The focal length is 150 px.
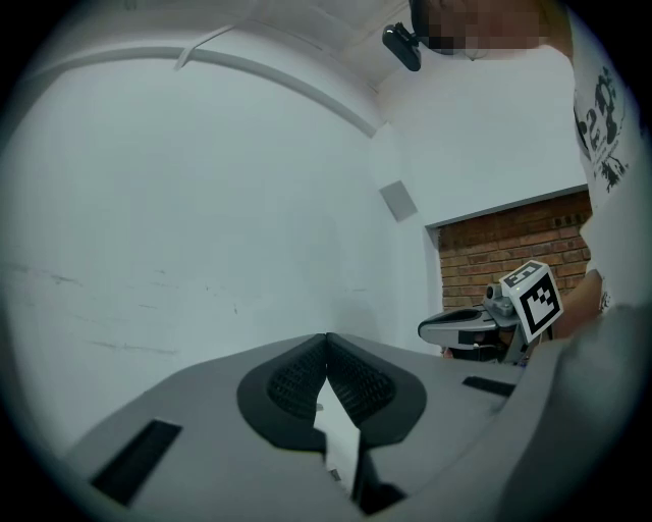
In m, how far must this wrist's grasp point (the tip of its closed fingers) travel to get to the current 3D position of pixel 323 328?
0.484

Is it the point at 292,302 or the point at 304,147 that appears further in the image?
the point at 304,147

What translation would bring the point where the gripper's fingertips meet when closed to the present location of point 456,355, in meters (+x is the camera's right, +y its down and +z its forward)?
(0.188, 0.091, 0.058)

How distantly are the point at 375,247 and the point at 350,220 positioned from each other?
0.201 metres

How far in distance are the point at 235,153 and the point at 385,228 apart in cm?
81.8

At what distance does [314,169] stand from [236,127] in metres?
0.361

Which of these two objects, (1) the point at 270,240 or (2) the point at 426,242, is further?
(2) the point at 426,242

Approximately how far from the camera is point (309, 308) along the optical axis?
52.6 cm

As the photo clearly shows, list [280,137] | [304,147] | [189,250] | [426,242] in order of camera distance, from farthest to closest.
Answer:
[426,242], [304,147], [280,137], [189,250]

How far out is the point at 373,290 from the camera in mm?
731

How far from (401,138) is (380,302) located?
1.232 metres

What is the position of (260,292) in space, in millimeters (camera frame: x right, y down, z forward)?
(-201, 97, 439)

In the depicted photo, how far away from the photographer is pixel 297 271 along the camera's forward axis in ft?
1.704

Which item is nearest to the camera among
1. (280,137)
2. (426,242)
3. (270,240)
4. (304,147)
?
(270,240)

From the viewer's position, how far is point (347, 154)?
77.2 cm

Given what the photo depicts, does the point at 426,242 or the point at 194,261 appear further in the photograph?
the point at 426,242

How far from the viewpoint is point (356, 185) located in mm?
765

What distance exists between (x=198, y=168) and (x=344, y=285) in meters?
0.677

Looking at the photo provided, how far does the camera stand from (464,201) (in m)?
0.673

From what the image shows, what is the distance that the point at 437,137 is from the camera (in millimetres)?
752

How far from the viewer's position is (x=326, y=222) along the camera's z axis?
617 millimetres

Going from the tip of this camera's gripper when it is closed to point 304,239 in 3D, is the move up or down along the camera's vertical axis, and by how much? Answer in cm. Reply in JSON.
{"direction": "up", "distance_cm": 12.9}

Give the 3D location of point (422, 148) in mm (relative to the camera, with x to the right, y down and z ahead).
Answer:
(676, -792, 844)

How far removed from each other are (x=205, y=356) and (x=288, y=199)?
570mm

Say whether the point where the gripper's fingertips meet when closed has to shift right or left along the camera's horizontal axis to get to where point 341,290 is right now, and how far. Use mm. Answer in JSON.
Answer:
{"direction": "right", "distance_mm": 53}

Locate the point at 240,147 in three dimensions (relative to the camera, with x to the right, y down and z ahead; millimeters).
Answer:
(-310, -407, 439)

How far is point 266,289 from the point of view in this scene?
1.481 feet
